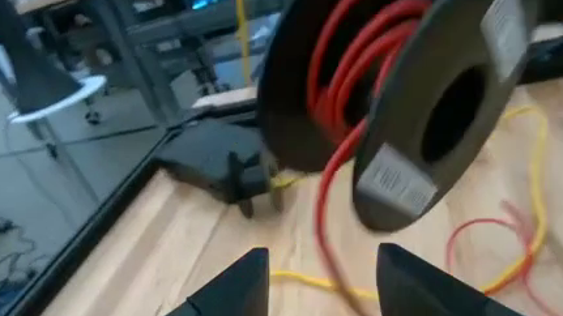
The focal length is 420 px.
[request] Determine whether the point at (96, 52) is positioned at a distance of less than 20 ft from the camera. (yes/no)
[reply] yes
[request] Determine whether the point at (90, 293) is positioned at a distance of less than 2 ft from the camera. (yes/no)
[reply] yes
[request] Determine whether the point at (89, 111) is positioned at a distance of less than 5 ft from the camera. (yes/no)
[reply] no
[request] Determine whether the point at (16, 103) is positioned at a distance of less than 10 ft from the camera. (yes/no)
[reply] yes
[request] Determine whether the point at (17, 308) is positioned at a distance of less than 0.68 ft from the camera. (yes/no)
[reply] no
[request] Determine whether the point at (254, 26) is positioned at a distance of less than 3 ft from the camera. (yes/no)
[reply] no
